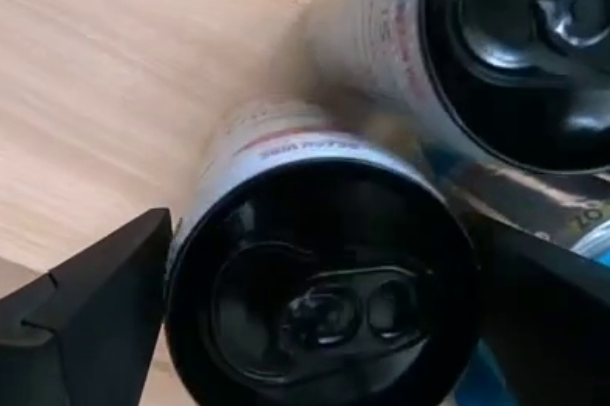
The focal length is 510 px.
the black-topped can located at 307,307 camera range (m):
0.09
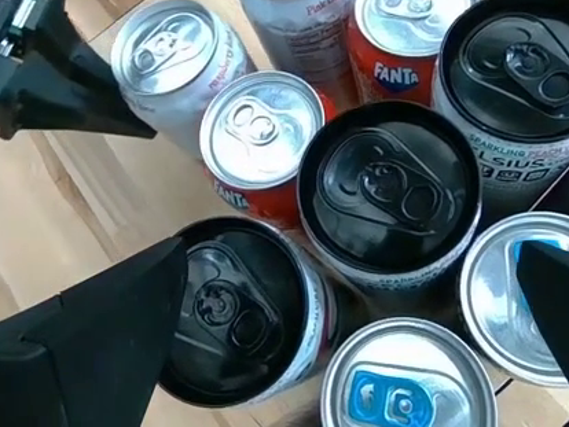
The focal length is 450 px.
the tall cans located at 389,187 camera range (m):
0.13
